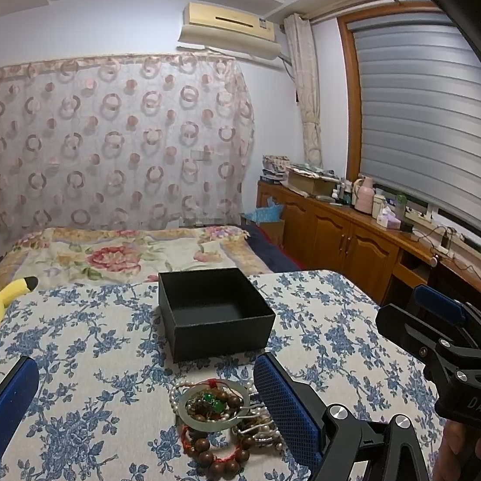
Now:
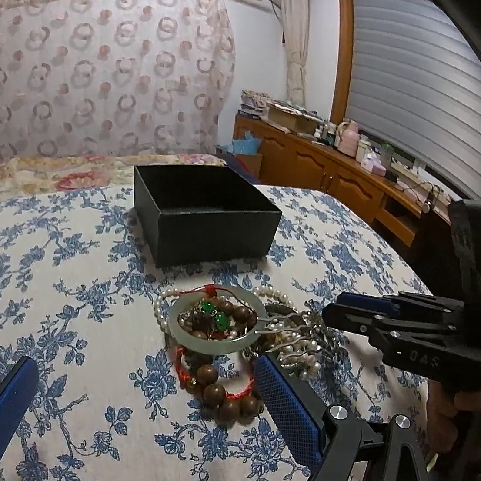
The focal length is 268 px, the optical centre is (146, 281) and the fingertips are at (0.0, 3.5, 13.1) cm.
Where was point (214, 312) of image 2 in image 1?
[212, 401]
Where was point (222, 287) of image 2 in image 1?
[221, 381]
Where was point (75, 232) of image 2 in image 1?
[110, 328]
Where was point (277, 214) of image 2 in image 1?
[272, 316]
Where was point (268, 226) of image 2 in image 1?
[264, 327]
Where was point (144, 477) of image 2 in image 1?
out of view
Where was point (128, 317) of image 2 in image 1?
[150, 402]
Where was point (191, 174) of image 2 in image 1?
[204, 278]
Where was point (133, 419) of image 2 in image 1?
[148, 472]
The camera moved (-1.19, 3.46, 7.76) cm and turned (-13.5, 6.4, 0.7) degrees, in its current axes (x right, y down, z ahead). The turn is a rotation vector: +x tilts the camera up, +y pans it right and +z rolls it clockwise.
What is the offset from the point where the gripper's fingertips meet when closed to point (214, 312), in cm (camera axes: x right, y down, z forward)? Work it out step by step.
Same point in image 1: (212, 401)
Lens distortion: too large to triangulate
Estimated depth ≈ 19.2 cm
Right of the camera ≈ 5.0 cm
Down from the camera ≈ 2.3 cm
From the fingertips = (right, down, depth) − fingertips = (5.0, 2.3, 19.2) − (0.0, 3.5, 13.1) = (5.0, -1.2, 6.1) cm
Between the fingers? no
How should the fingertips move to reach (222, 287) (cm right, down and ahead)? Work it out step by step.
Same point in image 1: (221, 381)
Lens distortion: too large to triangulate
Estimated depth ≈ 21.0 cm
Right of the camera = (x − centre x) × depth ÷ focal length = (222 − 146) × 21.0 ÷ 268 = 6.0 cm
Down from the camera = (y − centre y) × depth ÷ focal length = (287 − 281) × 21.0 ÷ 268 = 0.5 cm
From the fingertips = (right, down, depth) − fingertips = (6.0, 0.5, 21.0) − (0.0, 3.5, 13.1) = (6.0, -3.0, 7.9) cm
Between the fingers? no
